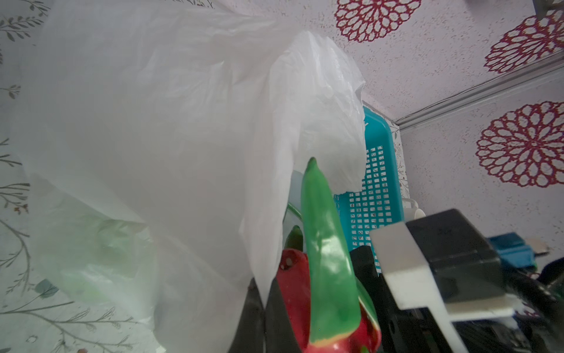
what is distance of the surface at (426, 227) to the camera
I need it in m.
0.10

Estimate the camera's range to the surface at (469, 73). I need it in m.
0.54

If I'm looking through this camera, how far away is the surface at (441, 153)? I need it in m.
0.67

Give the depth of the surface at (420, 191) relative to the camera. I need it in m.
0.70

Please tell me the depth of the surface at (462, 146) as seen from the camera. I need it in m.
0.63

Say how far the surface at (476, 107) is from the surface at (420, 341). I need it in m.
0.80

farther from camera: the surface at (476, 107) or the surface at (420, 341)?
surface at (476, 107)

